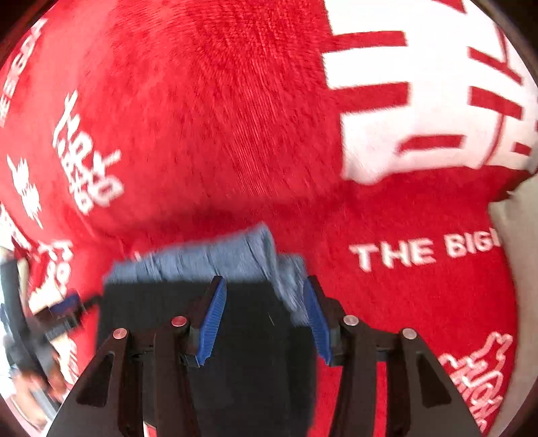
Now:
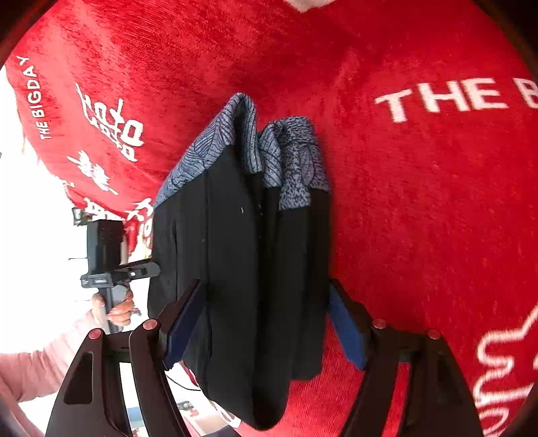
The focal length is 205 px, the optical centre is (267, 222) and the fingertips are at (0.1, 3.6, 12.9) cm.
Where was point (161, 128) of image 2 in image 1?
[143, 205]
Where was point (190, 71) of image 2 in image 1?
[219, 176]
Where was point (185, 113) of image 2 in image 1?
[180, 204]
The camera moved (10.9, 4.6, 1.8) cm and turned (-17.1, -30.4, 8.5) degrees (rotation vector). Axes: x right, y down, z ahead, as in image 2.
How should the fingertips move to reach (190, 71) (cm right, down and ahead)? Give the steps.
In image 1: (219, 176)
Lens distortion: too large to triangulate
Estimated depth ≈ 13.8 cm
Right of the camera ≈ -6.9 cm
Down from the camera ≈ -13.5 cm
From the fingertips = (right, down, depth) − fingertips = (-6.9, -13.5, 13.8) − (0.1, 3.6, 12.9) = (-7.0, -17.1, 0.9) cm
Between the fingers? no
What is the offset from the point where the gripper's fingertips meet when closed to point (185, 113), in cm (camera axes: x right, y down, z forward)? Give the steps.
In image 1: (180, 204)
Lens distortion: too large to triangulate
Estimated depth ≈ 20.0 cm
Right of the camera ≈ -9.5 cm
Down from the camera ≈ -12.5 cm
From the fingertips = (right, down, depth) − fingertips = (-9.5, -12.5, 20.0) − (0.1, 3.6, 12.9) = (-9.6, -16.1, 7.1) cm
Between the fingers? no
